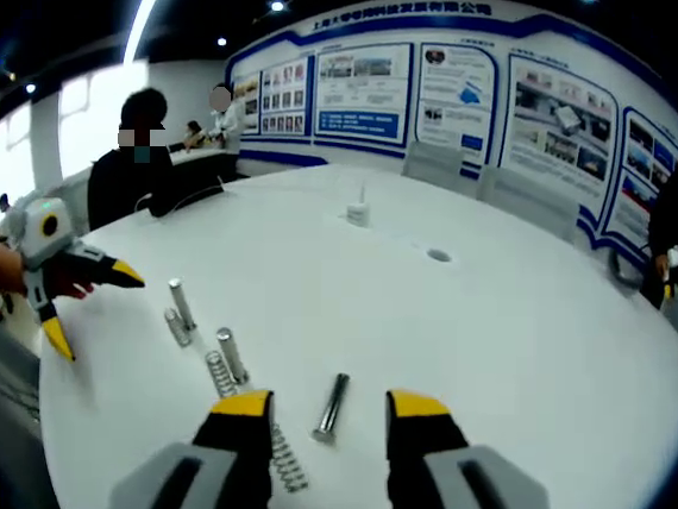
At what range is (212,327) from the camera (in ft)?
0.748

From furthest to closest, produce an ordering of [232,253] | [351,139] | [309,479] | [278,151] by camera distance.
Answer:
[278,151], [351,139], [232,253], [309,479]

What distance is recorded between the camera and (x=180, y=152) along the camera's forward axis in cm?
220.7

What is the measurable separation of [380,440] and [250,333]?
0.513 feet

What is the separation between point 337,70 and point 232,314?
282.0 centimetres

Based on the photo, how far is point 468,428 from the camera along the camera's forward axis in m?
0.146

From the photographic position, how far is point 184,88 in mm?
3007

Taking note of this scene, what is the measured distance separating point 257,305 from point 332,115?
271.4cm

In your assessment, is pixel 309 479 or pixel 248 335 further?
pixel 248 335

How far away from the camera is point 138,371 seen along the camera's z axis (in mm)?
161

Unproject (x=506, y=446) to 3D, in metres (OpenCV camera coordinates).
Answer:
(0.141, 0.153, 0.124)

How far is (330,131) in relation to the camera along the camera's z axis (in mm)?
2575

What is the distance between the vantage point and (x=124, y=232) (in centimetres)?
43.1

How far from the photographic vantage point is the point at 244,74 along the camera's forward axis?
322.6cm

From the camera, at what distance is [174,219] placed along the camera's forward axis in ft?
1.608

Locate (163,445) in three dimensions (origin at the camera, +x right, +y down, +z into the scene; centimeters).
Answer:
(-13.2, 14.0, 11.0)

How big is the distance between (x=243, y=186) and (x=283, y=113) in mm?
2862

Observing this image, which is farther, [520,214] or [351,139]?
[351,139]

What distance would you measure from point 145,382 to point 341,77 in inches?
112.38

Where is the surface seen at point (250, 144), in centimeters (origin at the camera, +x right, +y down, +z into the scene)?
(-145.8, -187.1, 372.8)

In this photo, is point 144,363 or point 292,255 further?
point 292,255

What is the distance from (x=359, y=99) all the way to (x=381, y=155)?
2.093 ft

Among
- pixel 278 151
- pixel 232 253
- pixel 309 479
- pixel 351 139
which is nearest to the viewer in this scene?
pixel 309 479
